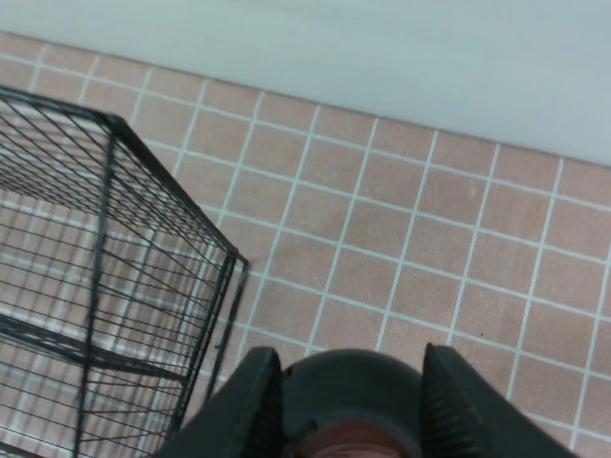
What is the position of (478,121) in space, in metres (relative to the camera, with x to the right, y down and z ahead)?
(0.131, -0.081, 0.432)

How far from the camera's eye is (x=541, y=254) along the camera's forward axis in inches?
16.70

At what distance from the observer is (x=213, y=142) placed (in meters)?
0.479

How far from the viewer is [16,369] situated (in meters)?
0.447

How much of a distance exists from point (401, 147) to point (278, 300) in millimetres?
156

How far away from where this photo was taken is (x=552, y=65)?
13.23 inches

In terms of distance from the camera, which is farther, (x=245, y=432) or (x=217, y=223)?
(x=217, y=223)

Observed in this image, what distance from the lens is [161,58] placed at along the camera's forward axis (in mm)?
484

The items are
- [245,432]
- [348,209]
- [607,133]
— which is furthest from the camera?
[348,209]

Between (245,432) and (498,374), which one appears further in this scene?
(498,374)

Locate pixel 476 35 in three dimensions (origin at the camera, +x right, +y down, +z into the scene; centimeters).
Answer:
(9.8, -11.1, 33.0)

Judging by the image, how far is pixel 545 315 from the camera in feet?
1.355

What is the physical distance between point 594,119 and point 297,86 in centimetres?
21.9

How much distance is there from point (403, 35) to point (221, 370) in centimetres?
26.6

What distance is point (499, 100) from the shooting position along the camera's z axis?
0.392m

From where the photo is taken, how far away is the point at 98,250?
0.754 feet

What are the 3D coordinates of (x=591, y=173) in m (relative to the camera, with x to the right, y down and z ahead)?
(0.219, -0.042, 0.436)

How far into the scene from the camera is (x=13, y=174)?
486 mm

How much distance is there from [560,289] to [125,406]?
1.086 ft

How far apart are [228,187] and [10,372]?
0.215 m

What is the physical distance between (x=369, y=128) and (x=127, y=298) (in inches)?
9.14

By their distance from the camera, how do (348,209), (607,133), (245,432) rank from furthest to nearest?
(348,209), (607,133), (245,432)
